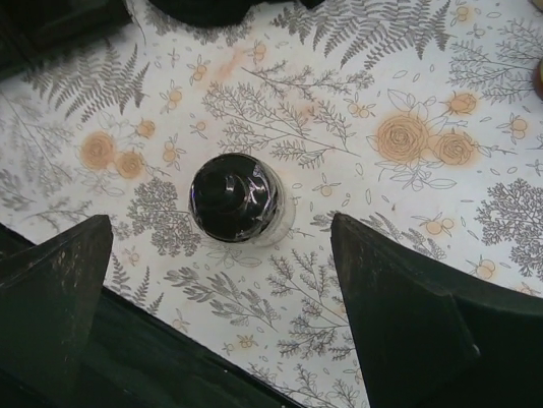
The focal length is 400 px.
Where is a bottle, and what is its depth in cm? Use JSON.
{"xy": [242, 205], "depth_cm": 23.7}
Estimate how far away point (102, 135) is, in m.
0.410
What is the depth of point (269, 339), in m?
0.335
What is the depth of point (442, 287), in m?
0.080
